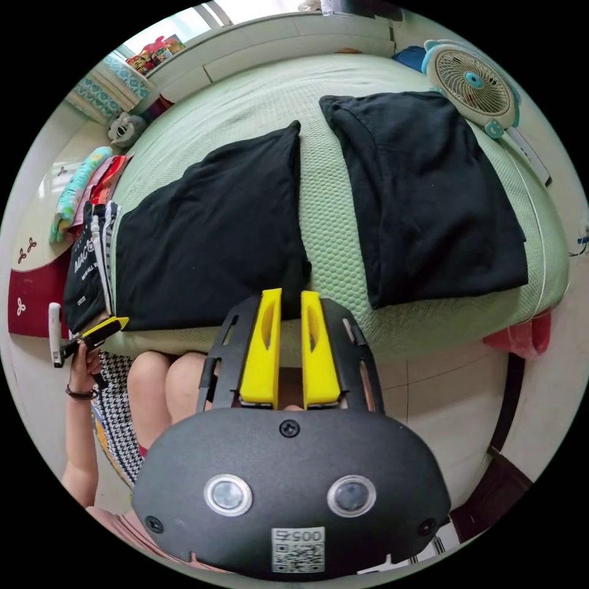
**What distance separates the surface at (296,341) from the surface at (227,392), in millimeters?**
117

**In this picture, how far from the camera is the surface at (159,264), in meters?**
0.22

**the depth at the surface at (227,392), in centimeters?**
6

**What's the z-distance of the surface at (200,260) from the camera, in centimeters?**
20

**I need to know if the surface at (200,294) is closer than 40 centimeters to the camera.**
Yes

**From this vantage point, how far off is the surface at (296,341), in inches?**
7

